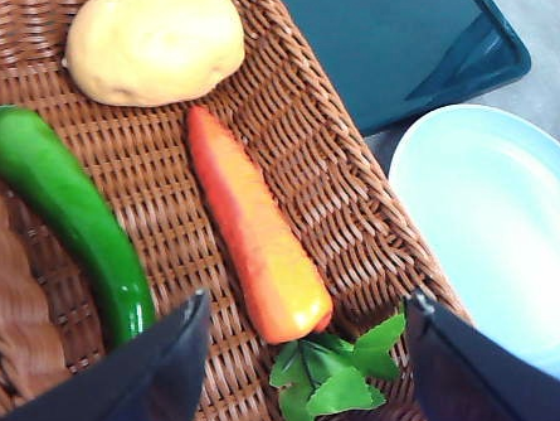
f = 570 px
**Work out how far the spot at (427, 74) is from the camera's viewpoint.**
Roughly 0.433 m

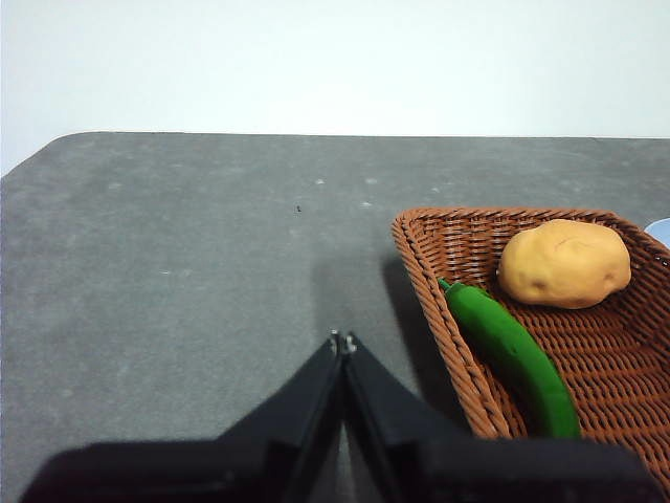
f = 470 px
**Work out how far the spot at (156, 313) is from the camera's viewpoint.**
Roughly 0.349 m

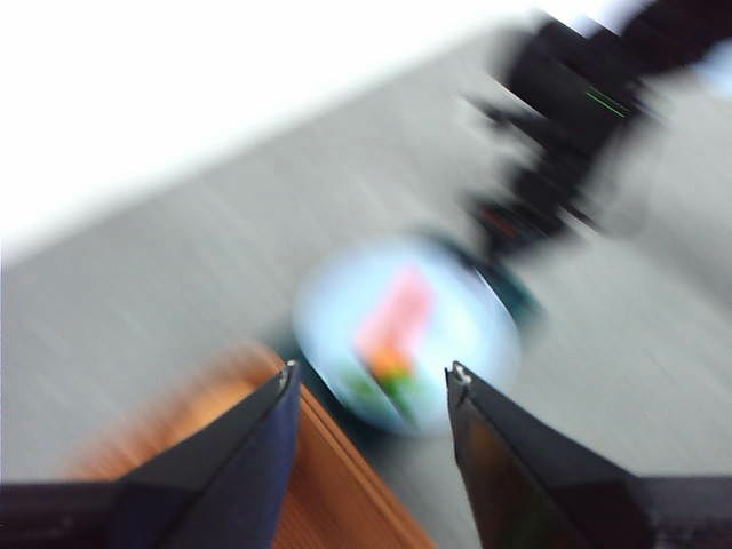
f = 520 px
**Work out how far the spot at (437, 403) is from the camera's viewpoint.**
Roughly 0.484 m

